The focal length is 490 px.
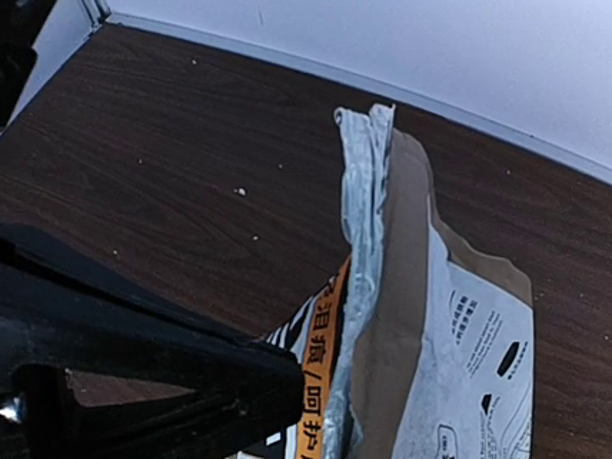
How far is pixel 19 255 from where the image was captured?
0.095 m

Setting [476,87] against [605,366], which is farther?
[476,87]

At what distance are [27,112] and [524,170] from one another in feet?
2.042

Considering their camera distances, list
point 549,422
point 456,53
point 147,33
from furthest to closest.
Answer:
point 147,33, point 456,53, point 549,422

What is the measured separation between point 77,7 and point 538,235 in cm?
70.2

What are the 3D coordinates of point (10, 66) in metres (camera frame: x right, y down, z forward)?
(-0.063, -0.034, 0.085)

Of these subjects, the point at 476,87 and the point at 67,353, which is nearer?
the point at 67,353

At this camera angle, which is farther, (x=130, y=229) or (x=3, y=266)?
(x=130, y=229)

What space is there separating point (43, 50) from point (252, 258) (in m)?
0.472

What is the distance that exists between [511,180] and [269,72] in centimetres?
30.7

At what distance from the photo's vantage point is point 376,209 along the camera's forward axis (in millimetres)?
130

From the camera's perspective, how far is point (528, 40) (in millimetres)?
412

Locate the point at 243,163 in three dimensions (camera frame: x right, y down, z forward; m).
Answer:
(-0.065, -0.068, 0.500)

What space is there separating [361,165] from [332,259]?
0.313 meters

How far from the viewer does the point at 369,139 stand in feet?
0.444

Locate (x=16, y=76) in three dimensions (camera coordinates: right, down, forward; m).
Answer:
(-0.064, -0.033, 0.089)

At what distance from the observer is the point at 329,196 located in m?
0.475

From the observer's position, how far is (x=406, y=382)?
13.1 cm

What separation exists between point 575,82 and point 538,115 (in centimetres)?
6.6

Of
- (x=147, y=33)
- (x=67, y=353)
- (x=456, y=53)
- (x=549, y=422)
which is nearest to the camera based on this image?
(x=67, y=353)

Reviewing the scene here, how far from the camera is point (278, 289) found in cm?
43.2

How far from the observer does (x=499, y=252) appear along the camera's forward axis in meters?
0.435

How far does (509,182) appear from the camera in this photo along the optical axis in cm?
47.1
